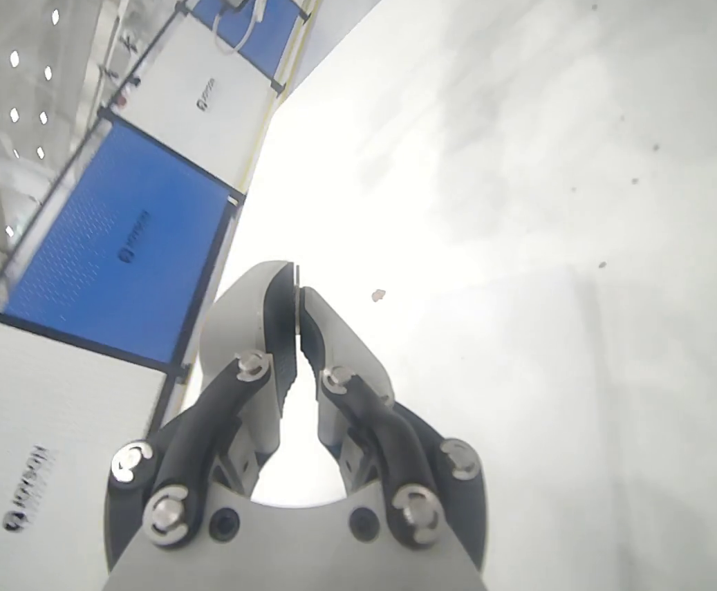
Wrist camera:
Find the depth of the point at (603, 329). -> approx. 17 cm
Estimate, in the real 3D scene, the distance from the point at (182, 97) to the point at (322, 45). -> approx. 137 cm
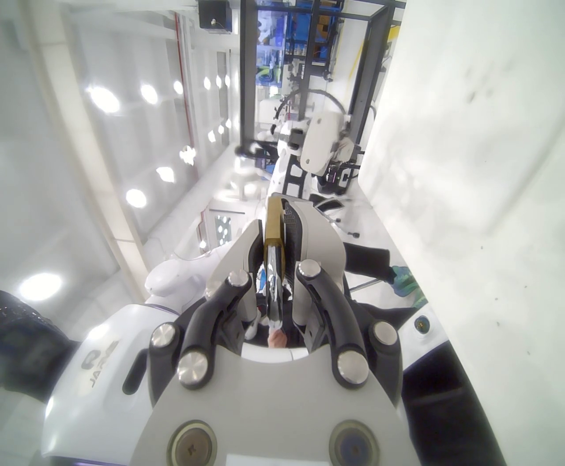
Find the depth of the padlock located at (274, 223). -> approx. 11 cm
Estimate, in the real 3D scene, the distance from the point at (58, 255) to the padlock located at (274, 223). -> approx. 429 cm
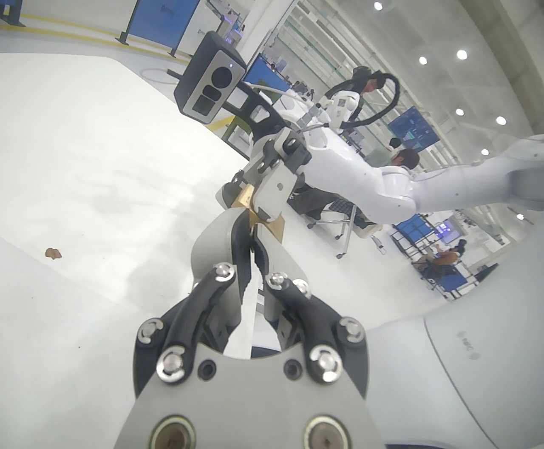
Find the depth of the key located at (254, 233). -> approx. 12 cm
Estimate, in the real 3D scene, the distance from the key located at (254, 233) to the small brown crumb located at (52, 253). -> approx. 21 cm
